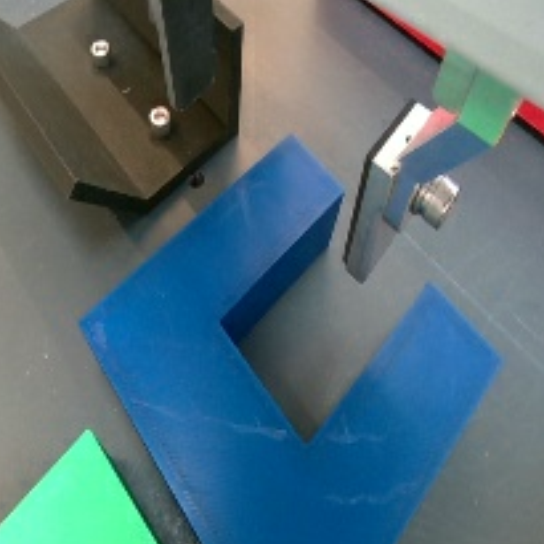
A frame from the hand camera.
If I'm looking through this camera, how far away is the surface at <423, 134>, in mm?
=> 103 mm
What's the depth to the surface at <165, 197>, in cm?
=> 18.8 cm
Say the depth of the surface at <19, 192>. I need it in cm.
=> 18.2 cm
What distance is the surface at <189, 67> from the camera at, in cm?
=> 16.9 cm
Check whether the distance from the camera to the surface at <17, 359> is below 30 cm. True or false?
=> true
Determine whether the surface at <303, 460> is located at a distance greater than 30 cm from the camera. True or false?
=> false
